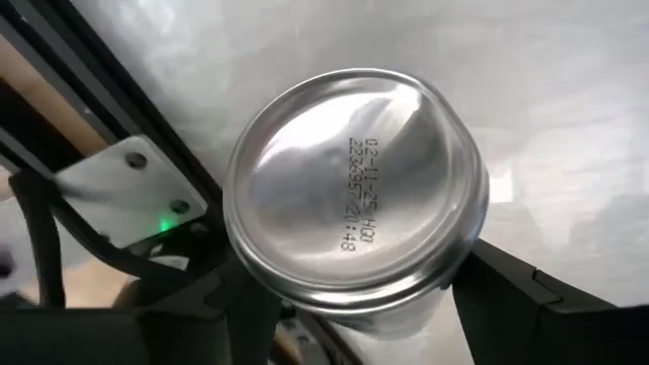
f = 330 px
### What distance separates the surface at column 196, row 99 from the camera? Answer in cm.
It's roughly 16 centimetres from the lens.

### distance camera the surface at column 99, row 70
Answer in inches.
I'd say 6 inches.

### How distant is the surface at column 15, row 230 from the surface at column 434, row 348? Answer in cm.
roughly 34 centimetres

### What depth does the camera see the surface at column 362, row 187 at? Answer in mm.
Roughly 72 millimetres from the viewpoint.

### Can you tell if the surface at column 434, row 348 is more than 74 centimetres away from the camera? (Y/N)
N

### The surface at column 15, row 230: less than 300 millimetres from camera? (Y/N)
Y

